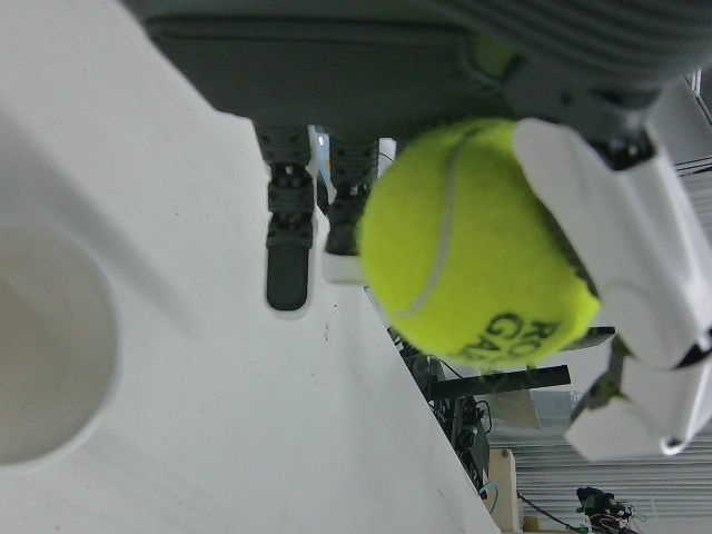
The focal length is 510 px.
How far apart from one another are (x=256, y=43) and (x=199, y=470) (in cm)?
38.4

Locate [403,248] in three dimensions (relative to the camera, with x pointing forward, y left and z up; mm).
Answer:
(117, -10, 4)

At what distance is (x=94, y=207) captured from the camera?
0.339m

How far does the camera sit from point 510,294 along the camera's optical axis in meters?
0.110

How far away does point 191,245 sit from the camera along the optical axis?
42.3 centimetres

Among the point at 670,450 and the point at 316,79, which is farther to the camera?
the point at 670,450

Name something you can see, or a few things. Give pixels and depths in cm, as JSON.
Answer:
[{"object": "tennis ball", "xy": [473, 250], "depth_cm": 10.9}]

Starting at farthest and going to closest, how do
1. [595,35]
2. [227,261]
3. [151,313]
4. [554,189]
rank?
[227,261] → [151,313] → [554,189] → [595,35]

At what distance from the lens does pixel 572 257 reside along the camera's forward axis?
4.01 inches

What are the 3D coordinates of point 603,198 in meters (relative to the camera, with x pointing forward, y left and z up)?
(0.079, -0.038, 0.010)

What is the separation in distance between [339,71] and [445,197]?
0.035 metres

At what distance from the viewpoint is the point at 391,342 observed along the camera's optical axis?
847mm

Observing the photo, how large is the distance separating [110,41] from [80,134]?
0.084 metres

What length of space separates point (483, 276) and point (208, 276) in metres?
0.361

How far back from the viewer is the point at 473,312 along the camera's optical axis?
0.113 meters

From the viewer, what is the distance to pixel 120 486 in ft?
1.083

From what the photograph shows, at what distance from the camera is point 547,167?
0.083 metres

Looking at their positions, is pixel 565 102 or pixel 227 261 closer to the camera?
pixel 565 102
